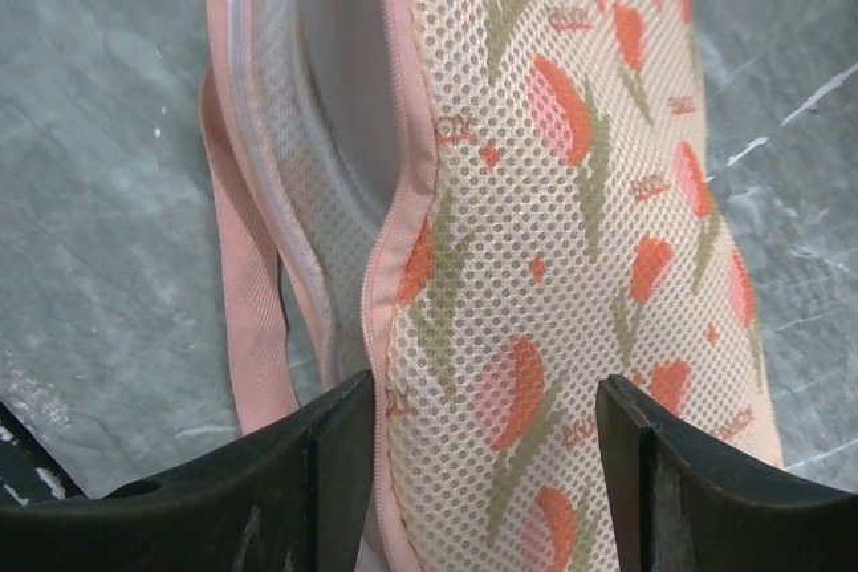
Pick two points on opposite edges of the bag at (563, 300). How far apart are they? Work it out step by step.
Real size ≈ 18.4 cm
Edge pixels: (228, 339), (749, 279)
Size in the image = √((749 - 228)² + (339 - 279)²) = 524 px
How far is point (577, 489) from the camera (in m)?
0.160
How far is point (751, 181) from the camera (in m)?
0.286
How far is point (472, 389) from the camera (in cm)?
14.6
